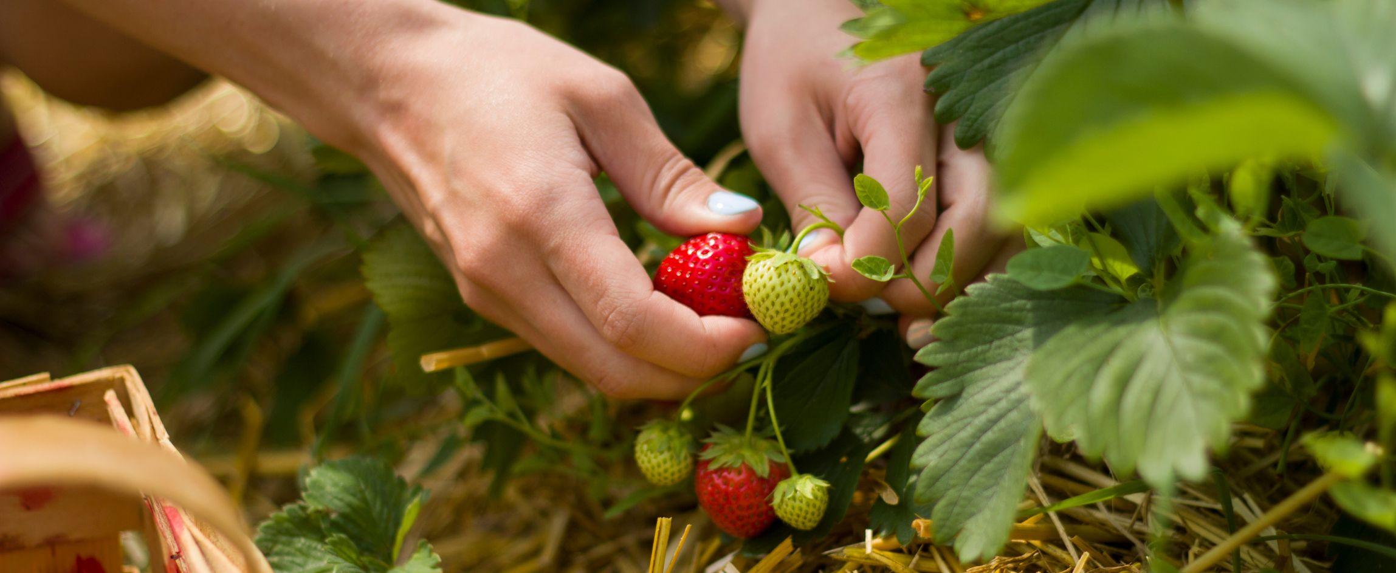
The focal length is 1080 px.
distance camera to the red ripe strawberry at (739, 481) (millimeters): 307
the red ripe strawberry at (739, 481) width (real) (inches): 1
